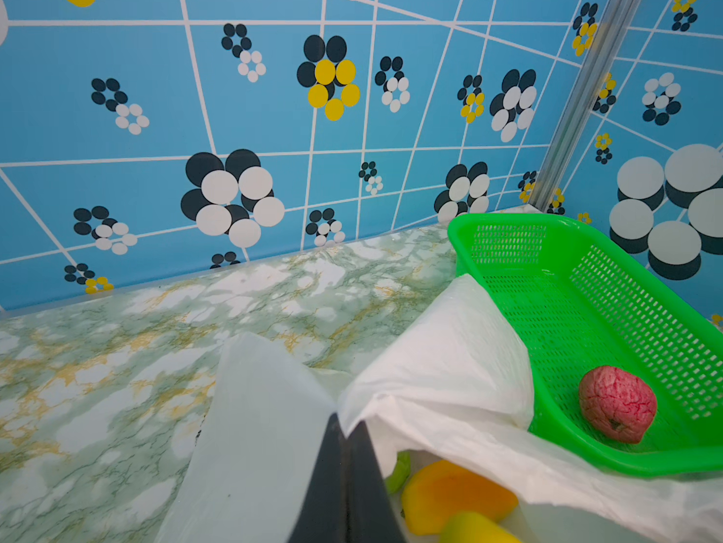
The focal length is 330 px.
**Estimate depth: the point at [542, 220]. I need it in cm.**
Roughly 58.9 cm.

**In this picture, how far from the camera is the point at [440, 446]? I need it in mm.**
The point at [440, 446] sits about 129 mm away.

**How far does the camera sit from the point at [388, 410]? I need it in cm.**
Around 11.9 cm.

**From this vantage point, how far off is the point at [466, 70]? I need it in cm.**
The depth is 56.9 cm.

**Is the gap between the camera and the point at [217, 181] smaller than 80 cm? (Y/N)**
Y.

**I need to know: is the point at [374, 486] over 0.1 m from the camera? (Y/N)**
N.

